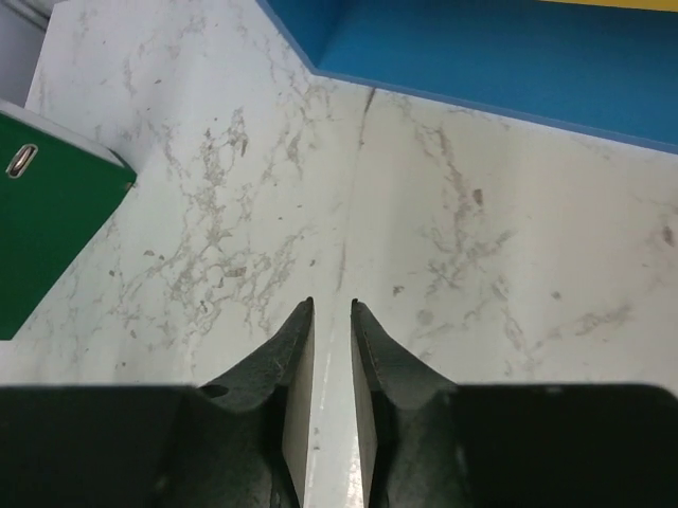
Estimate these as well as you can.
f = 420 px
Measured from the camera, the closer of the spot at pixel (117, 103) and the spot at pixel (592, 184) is the spot at pixel (592, 184).
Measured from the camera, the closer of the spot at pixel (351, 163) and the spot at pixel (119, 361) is the spot at pixel (351, 163).
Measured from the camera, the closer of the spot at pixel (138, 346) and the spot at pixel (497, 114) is the spot at pixel (497, 114).
